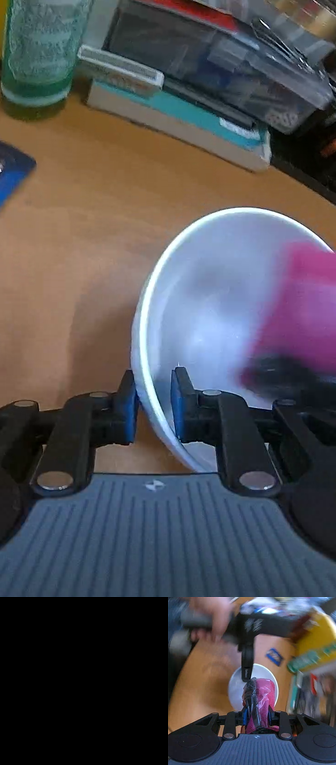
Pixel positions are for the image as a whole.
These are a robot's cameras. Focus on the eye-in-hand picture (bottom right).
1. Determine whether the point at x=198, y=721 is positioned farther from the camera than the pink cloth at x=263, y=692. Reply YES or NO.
NO
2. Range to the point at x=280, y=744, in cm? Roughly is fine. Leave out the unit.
5
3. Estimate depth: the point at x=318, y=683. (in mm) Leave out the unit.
271
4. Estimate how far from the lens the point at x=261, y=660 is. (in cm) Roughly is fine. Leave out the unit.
28
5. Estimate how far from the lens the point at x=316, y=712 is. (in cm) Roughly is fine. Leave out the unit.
24
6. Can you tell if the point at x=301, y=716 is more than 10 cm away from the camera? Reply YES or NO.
NO
